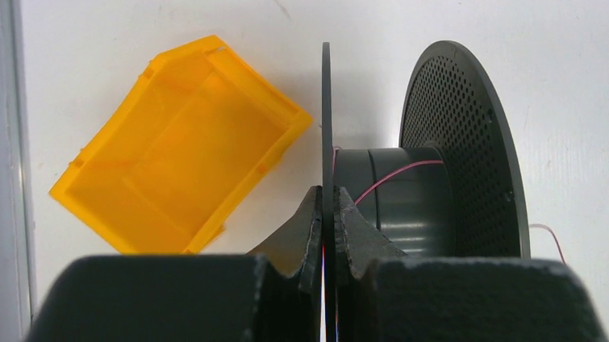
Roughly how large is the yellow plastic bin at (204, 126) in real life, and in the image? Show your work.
Real size ≈ 17.8 cm
Edge pixels: (106, 240), (250, 68)
Apparent size = √((250 − 106)² + (240 − 68)²) = 224 px
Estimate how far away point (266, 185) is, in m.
0.343
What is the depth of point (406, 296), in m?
0.031
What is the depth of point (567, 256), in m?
0.342
